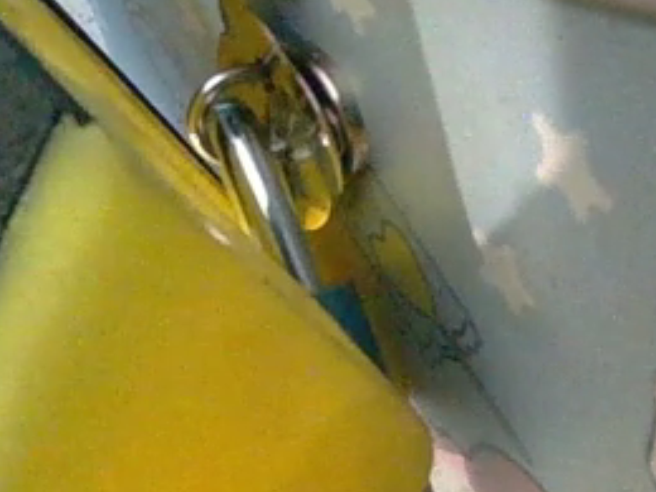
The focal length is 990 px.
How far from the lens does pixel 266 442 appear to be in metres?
0.062

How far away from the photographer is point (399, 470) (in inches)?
2.95

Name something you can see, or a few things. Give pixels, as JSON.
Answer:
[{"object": "padlock", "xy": [273, 172]}]

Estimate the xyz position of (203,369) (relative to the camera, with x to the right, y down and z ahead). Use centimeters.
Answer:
(-0.7, 0.7, 5.7)

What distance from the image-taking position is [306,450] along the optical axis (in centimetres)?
6.4

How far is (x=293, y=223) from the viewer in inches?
3.24

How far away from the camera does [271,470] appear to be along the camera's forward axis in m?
0.063

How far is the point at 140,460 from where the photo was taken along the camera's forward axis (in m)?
0.056

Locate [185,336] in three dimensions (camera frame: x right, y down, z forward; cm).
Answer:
(-0.8, 0.5, 5.6)

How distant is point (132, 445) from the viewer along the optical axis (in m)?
0.055

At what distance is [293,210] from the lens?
0.084 metres
